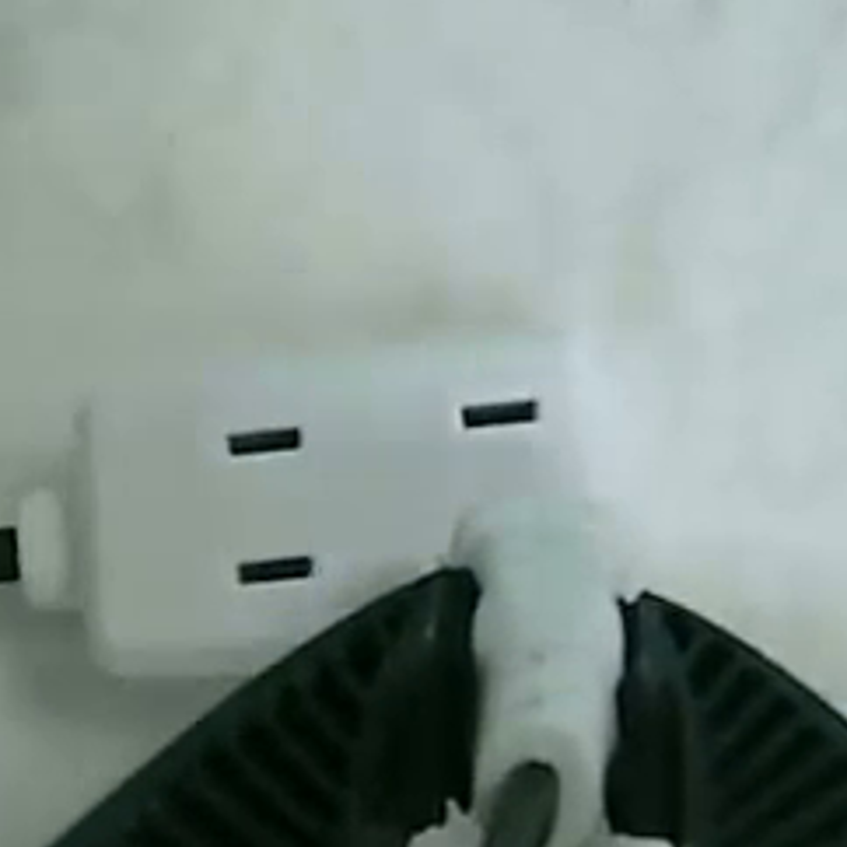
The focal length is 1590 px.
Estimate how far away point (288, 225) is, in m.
0.17
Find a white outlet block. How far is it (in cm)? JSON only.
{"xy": [313, 519], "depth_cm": 15.7}
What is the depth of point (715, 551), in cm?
16.3
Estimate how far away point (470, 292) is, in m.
0.17
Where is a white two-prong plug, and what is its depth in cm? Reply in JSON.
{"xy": [544, 600], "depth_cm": 13.1}
